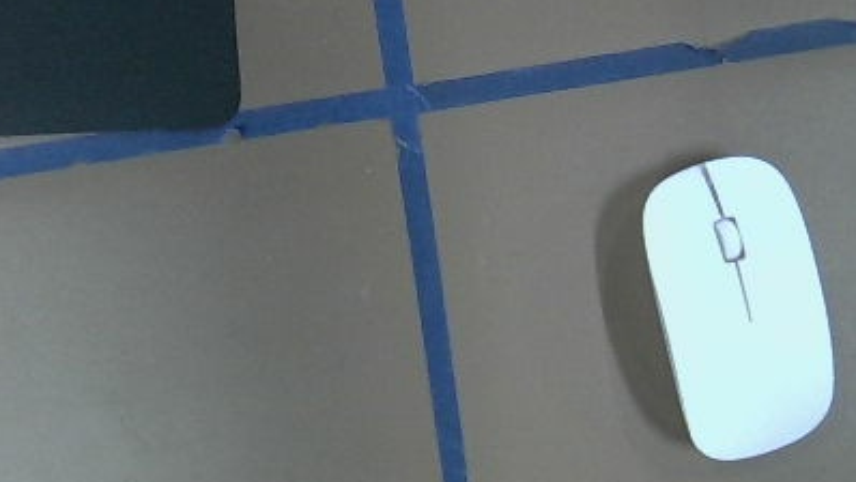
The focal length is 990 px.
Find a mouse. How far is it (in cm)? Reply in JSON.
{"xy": [728, 242], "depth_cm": 35.2}
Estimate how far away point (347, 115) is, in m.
0.353
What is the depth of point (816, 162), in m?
0.369
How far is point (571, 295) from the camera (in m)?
0.373
